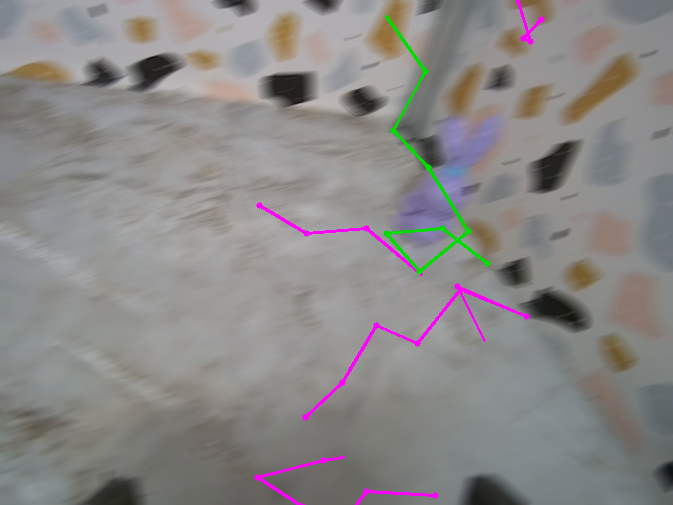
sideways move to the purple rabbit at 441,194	0.097 metres right.
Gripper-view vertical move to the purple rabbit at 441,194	Up.
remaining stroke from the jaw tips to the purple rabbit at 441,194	0.194 metres.
